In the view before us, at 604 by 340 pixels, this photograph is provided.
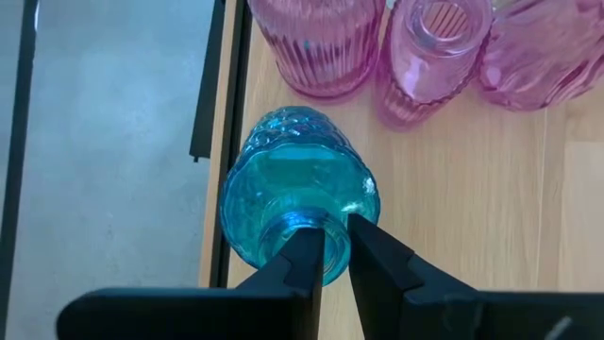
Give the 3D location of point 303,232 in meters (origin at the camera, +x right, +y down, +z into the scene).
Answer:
(0.000, 0.017, 0.088)

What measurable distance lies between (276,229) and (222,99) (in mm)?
166

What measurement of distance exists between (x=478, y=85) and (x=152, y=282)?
1268 mm

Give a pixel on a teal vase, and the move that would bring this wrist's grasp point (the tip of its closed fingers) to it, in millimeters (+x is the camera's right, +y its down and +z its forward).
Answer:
[297,184], offset (-12, -15, -5)

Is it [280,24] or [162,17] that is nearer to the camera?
[280,24]

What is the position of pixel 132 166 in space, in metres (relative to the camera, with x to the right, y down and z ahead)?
(-0.670, -0.027, 1.182)

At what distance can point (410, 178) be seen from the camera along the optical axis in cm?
19.4

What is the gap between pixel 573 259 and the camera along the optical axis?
0.220m

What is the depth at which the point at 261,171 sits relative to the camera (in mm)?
104

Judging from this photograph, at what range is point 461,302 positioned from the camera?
1.56 inches

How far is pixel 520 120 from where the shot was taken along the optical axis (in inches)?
7.37

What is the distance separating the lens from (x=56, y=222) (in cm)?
121.6

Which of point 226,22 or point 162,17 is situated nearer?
point 226,22

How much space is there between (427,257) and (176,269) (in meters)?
1.140

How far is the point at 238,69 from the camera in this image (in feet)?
0.759

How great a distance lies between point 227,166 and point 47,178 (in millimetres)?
1404

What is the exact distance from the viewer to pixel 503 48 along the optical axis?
0.145 meters

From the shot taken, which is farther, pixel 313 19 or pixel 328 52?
pixel 328 52
